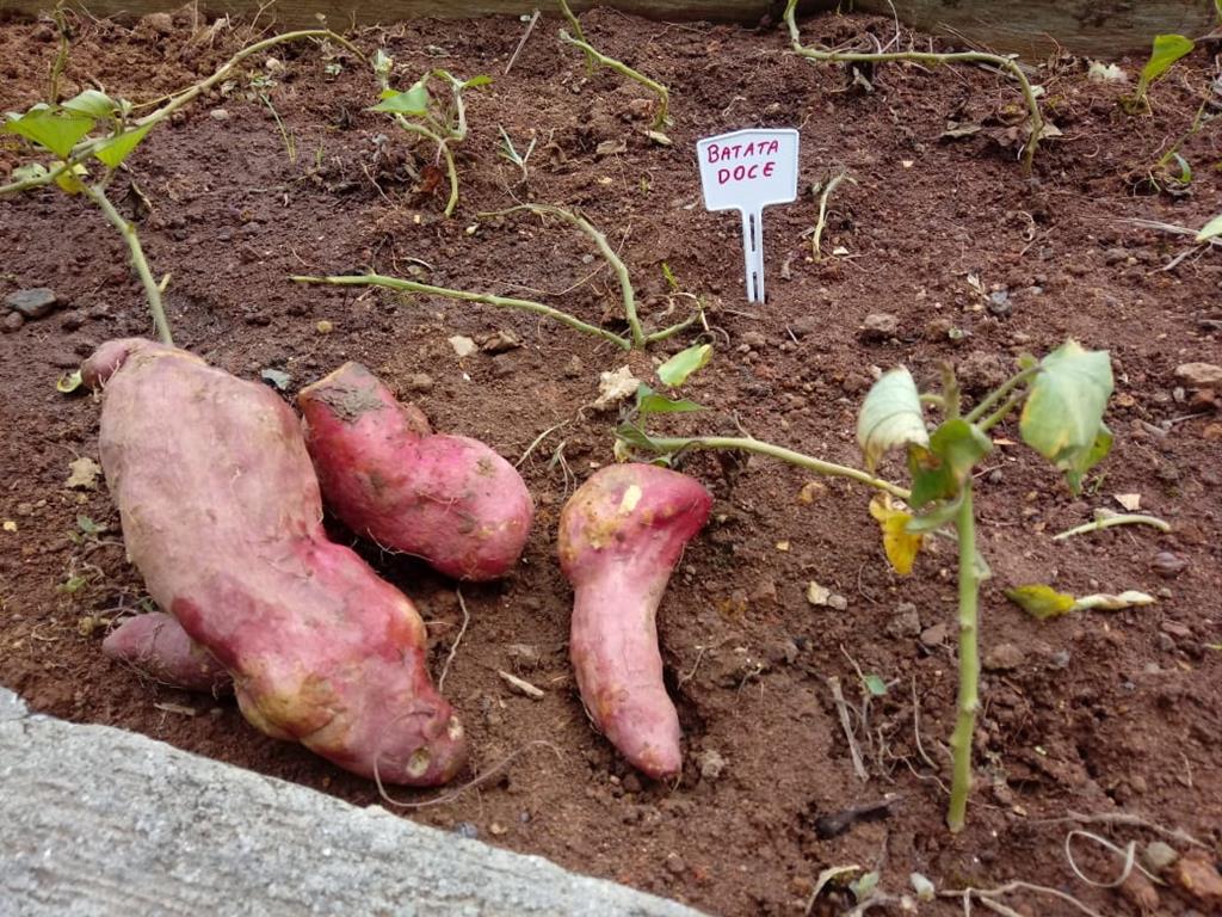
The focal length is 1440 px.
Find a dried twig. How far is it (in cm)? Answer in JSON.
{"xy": [847, 727], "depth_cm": 79.7}
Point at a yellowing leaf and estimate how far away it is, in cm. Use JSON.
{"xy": [896, 535], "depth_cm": 76.5}
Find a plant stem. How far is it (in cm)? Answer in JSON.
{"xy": [966, 664], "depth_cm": 70.7}
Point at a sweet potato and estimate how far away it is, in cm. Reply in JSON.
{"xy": [265, 567], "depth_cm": 78.3}
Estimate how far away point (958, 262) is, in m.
1.100
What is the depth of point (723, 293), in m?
1.105
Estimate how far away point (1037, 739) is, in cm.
78.9
